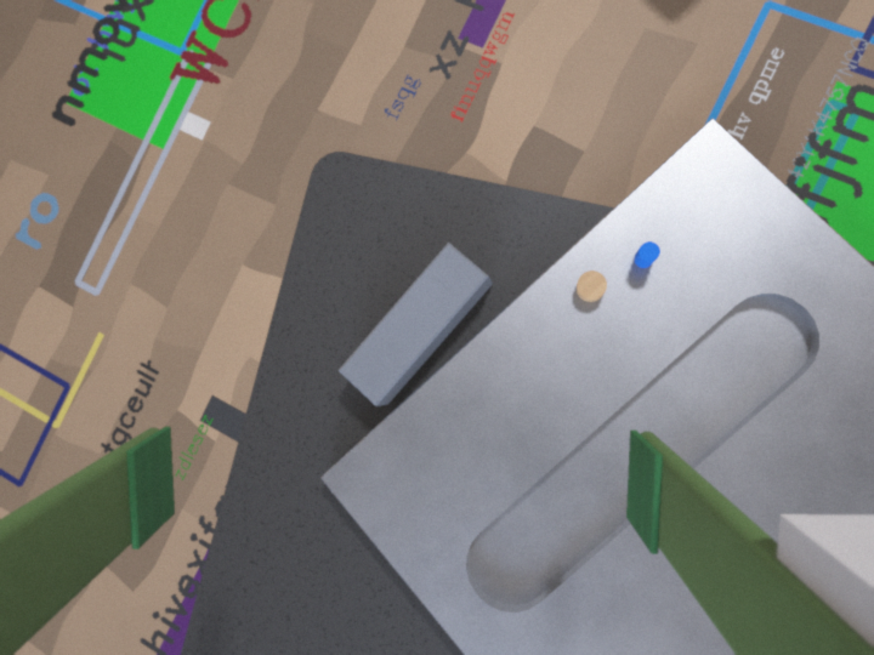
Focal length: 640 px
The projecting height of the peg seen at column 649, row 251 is 1.2 centimeters.
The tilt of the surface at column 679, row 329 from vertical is 90°.
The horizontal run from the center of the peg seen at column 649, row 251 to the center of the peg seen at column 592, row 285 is 2.0 centimeters.
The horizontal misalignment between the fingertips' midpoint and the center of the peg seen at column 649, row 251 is 9.2 centimeters.
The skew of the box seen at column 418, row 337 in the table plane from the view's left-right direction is 48°.
